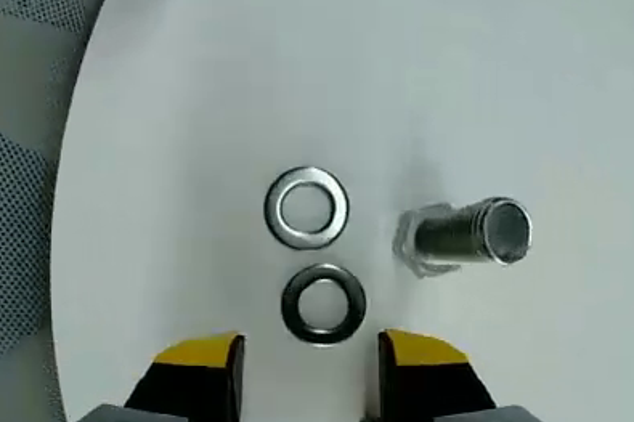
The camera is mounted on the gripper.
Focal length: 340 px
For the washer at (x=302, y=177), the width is 3.5 cm.
